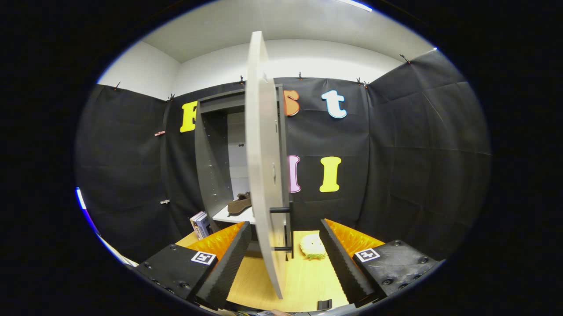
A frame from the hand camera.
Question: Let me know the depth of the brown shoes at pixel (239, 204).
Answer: around 0.659 m

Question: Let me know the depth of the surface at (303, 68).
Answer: around 0.982 m

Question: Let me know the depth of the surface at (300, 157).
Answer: around 1.014 m

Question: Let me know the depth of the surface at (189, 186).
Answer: around 1.008 m

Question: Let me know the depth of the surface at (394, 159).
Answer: around 0.783 m

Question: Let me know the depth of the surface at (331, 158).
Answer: around 1.020 m

